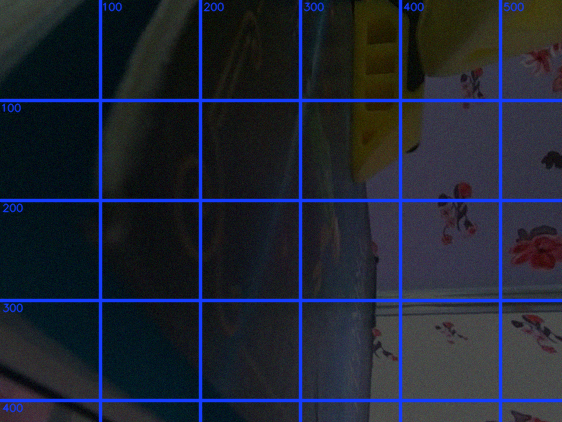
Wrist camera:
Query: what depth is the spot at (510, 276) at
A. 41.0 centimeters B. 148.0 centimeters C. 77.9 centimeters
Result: C.
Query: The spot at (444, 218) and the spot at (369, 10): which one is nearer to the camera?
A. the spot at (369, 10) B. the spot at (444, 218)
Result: A.
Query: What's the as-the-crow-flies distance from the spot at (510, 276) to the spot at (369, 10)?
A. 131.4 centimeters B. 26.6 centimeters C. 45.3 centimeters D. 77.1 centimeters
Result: D.
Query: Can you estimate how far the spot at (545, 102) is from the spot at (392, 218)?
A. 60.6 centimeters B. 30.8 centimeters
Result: B.
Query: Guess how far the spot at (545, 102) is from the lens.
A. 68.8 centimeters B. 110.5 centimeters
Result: A.
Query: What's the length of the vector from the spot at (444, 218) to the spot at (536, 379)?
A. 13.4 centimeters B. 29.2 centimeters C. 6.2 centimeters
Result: B.
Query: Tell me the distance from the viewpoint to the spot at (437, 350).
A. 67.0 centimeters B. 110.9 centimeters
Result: A.
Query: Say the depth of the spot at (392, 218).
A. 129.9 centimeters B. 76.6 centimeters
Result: B.
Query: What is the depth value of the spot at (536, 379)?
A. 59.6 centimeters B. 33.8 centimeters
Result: A.
